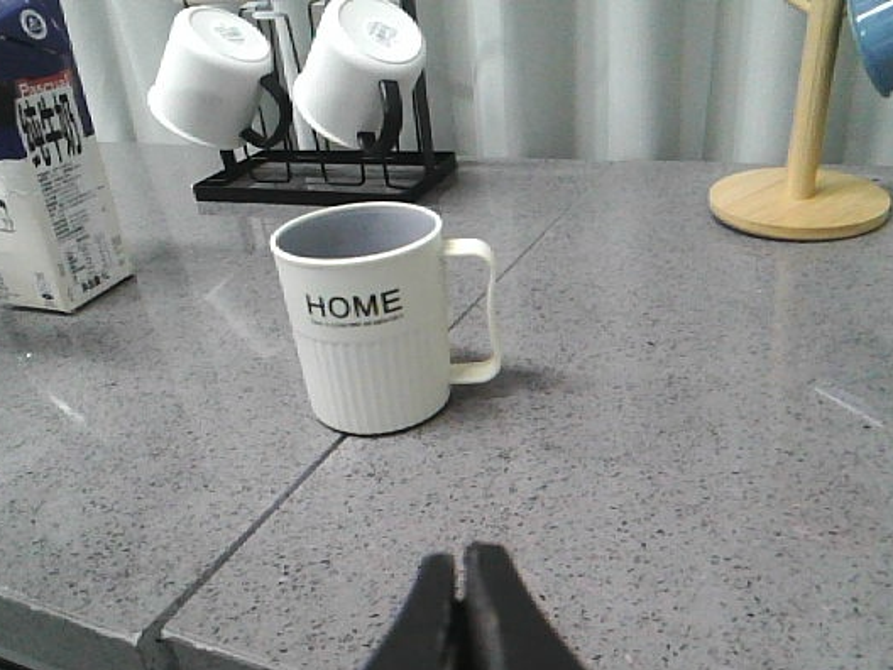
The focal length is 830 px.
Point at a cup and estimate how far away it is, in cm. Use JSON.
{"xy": [359, 266], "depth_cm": 36.8}
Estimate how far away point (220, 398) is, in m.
0.468
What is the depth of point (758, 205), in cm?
61.8
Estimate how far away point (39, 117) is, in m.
0.532
